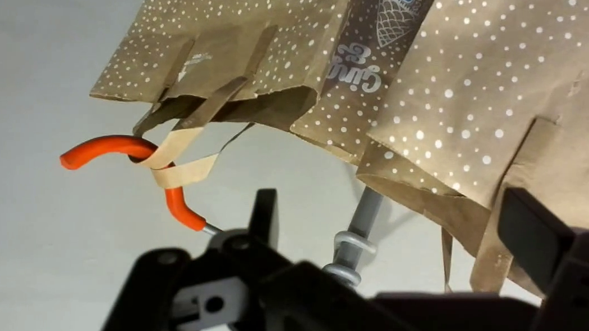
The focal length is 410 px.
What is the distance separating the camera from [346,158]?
0.35 meters

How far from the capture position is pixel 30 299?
728 millimetres

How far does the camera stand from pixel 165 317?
89 millimetres

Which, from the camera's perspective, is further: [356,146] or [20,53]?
[20,53]

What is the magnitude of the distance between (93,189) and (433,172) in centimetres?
73.4

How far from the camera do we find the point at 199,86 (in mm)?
364

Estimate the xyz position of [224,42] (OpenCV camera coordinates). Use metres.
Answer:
(-0.066, -0.116, 0.391)

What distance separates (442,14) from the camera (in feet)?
0.84

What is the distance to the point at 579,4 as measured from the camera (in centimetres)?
25.3

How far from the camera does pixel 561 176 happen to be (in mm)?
247

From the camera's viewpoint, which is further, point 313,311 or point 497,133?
point 497,133

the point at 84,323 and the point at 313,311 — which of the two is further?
the point at 84,323

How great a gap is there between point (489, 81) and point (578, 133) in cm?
6.3

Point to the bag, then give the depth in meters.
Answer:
[558,74], 0.251 meters

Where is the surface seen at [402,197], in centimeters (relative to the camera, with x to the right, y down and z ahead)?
(7.5, 2.3, 28.2)

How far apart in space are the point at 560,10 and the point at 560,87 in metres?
0.05

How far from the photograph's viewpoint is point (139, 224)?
2.504ft

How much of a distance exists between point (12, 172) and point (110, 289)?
346 millimetres
